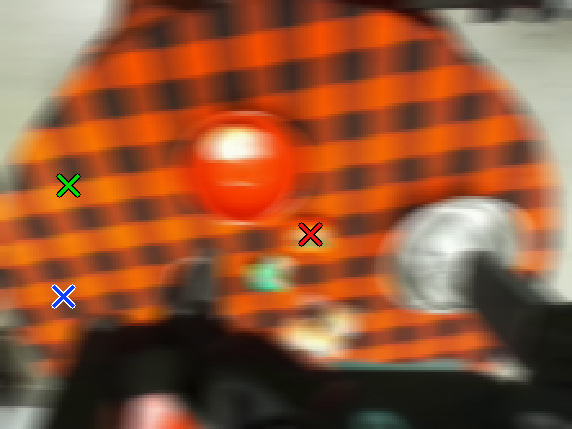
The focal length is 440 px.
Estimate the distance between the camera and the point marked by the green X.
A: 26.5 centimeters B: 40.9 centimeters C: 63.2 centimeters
C
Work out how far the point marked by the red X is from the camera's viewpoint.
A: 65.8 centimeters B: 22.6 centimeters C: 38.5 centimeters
A
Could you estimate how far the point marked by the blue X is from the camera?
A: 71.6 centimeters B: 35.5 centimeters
A
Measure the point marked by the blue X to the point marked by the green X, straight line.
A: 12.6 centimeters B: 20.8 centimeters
B
